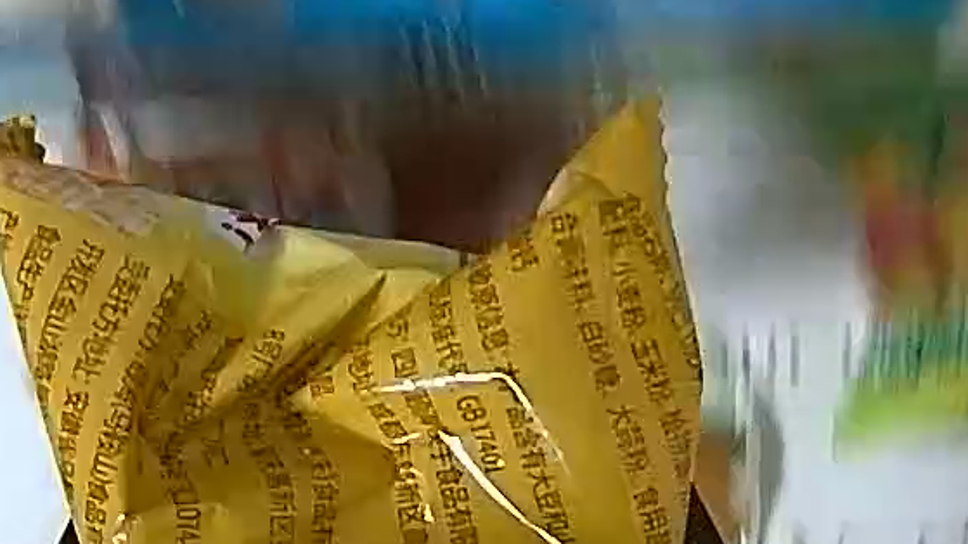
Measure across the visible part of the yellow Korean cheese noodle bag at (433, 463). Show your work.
Physical size ≈ 5.5 cm
Edges: (61, 476), (691, 455)
Apparent size = √((691 − 61)² + (476 − 455)²) = 630 px
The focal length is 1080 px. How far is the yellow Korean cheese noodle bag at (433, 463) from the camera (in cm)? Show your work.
Distance from the camera = focal length × physical size ÷ apparent size = 1080 × 5.5 ÷ 630 = 9.4 cm
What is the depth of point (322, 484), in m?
0.090
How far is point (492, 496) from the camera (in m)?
0.088
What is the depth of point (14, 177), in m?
0.099
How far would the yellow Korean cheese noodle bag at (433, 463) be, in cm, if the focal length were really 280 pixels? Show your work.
Distance from the camera = focal length × physical size ÷ apparent size = 280 × 5.5 ÷ 630 = 2.4 cm
